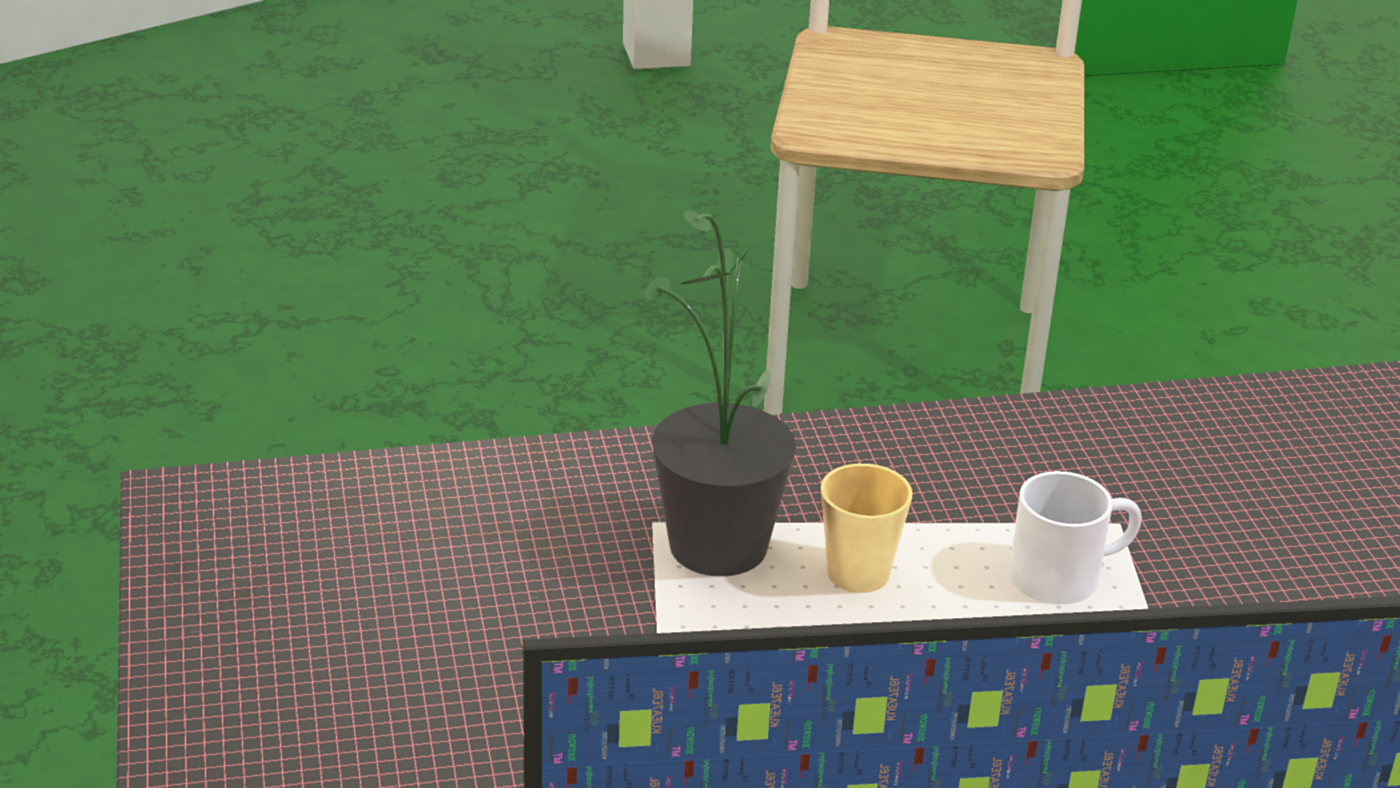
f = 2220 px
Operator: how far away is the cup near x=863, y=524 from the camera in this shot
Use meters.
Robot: 1.86 m
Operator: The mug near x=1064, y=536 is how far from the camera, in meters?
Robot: 1.88 m
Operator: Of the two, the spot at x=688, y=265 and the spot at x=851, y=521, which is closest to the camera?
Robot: the spot at x=851, y=521
